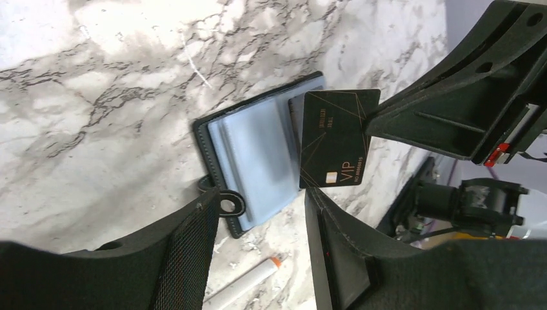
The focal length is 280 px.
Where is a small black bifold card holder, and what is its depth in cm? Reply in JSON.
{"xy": [251, 155], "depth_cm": 22.5}
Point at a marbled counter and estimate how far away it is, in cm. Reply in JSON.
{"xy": [97, 97], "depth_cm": 15.7}
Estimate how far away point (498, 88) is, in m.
0.182
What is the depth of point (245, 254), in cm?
24.7
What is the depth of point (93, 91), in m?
0.156
